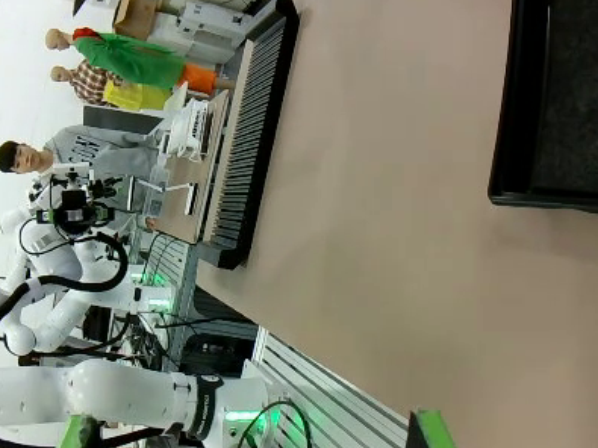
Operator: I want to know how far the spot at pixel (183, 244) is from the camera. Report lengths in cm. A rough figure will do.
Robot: About 213 cm
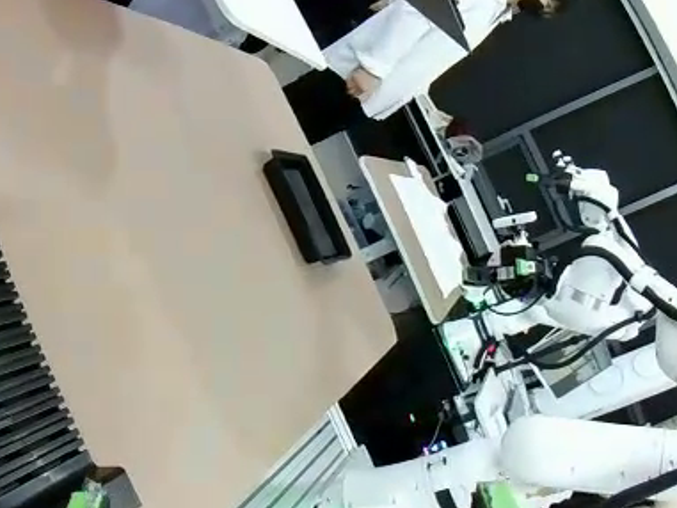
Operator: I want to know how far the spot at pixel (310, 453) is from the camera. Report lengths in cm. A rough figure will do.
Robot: About 99 cm
